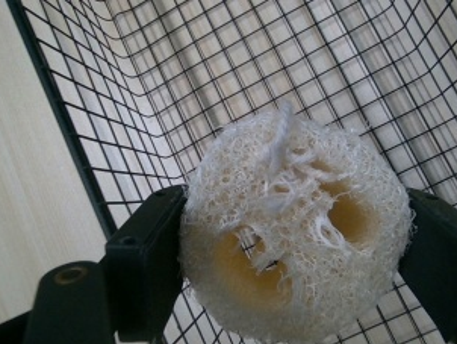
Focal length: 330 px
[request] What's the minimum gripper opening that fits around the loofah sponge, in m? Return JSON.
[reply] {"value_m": 0.053}
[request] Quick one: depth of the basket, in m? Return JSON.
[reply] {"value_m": 0.168}
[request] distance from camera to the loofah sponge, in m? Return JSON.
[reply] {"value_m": 0.073}
